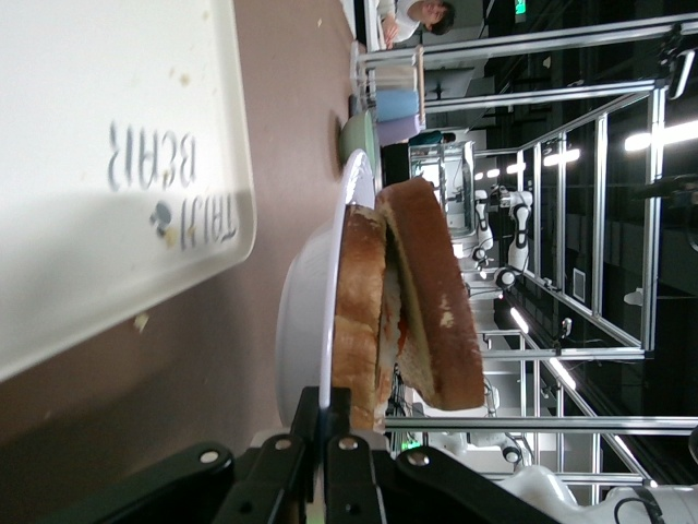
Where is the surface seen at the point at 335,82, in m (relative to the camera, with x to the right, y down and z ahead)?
(-0.033, -0.356, 0.815)

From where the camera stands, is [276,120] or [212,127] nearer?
[212,127]

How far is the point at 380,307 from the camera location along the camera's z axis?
17.2cm

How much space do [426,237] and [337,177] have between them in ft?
2.095

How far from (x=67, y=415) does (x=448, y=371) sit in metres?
0.150

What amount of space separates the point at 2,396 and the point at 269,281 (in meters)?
0.262

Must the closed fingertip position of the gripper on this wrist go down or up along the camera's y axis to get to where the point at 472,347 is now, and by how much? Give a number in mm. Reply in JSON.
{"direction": "up", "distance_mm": 29}

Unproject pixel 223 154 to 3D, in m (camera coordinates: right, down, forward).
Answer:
(-0.094, -0.081, 0.306)

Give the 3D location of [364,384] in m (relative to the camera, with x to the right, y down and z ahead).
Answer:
(0.005, 0.045, 0.161)

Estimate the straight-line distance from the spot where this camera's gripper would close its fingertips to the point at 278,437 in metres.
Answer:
0.047

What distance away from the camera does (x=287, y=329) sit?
0.620 ft

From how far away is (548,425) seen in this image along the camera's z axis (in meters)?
1.358

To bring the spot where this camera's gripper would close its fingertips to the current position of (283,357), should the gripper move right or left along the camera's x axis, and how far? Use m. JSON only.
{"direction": "left", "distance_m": 0.020}

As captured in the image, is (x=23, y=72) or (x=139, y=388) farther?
(x=139, y=388)

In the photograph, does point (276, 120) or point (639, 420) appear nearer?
point (276, 120)

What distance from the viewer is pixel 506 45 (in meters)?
1.175

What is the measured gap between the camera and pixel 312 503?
0.479 feet

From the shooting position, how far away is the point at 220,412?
0.937ft

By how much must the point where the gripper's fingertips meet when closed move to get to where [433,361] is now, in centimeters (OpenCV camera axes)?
(4.3, -2.4, 0.7)

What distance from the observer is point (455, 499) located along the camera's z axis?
0.310ft

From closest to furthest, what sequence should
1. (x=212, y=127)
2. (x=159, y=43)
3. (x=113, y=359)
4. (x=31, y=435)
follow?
1. (x=31, y=435)
2. (x=113, y=359)
3. (x=159, y=43)
4. (x=212, y=127)

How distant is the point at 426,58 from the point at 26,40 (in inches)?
48.41

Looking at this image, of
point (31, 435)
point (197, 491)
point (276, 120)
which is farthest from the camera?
point (276, 120)

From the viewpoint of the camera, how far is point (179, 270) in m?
0.242

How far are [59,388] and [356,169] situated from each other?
0.161 m

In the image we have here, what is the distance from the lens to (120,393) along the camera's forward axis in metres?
0.192

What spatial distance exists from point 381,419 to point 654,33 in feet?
4.653
